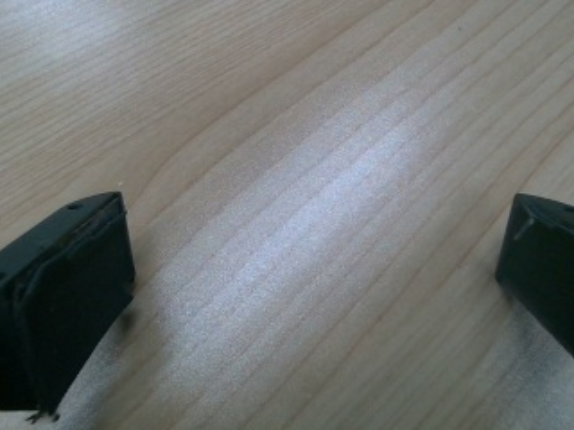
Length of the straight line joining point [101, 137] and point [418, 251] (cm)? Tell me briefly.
Straight line: 10 cm.
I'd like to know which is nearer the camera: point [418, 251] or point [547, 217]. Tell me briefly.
It's point [547, 217].
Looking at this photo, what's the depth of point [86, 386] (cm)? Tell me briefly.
It's roughly 9 cm from the lens.
